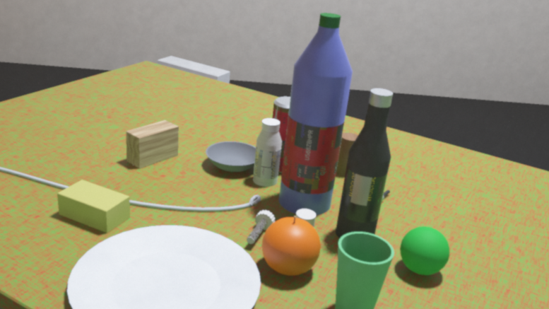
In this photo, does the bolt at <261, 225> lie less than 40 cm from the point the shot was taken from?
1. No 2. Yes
1

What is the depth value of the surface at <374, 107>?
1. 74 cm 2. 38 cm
1

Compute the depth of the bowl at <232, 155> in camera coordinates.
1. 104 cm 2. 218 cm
1

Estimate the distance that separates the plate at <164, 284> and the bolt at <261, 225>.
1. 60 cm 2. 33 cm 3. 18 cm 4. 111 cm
3

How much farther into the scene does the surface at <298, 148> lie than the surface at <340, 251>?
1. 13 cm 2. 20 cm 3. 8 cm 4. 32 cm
2

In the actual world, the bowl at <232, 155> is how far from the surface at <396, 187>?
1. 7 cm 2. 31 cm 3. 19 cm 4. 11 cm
2

